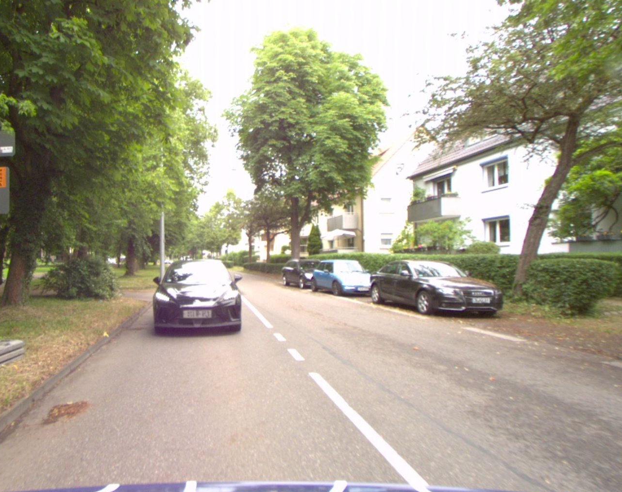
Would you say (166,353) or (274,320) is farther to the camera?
(274,320)

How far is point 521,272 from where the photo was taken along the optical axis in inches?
539

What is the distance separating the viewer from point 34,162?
8.20 metres

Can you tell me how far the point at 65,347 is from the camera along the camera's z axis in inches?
250

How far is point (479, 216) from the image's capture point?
26.6m

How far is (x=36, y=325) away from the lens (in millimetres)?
8147

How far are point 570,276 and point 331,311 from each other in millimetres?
5566

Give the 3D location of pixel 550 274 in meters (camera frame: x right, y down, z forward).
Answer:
(5.51, 0.73, 12.82)

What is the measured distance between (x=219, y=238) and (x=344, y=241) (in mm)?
36308

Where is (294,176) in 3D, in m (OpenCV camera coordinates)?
(-1.38, -4.20, 27.61)

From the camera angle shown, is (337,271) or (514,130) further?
(337,271)

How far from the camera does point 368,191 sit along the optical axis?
3181cm

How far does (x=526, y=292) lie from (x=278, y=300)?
292 inches

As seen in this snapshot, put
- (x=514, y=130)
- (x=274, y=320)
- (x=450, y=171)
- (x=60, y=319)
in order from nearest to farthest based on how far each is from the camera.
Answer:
(x=60, y=319), (x=274, y=320), (x=514, y=130), (x=450, y=171)

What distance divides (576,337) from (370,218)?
93.5 ft

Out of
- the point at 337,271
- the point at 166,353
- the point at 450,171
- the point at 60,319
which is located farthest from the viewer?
the point at 450,171

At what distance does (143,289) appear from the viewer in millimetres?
20086

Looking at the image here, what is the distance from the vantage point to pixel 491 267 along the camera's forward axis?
1442 cm

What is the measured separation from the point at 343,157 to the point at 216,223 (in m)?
51.4

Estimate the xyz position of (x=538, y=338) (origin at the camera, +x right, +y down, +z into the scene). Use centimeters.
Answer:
(417, 184, 1012)

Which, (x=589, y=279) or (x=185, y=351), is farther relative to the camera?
(x=589, y=279)

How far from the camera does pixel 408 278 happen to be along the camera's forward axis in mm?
13287

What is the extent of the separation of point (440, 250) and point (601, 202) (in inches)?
488
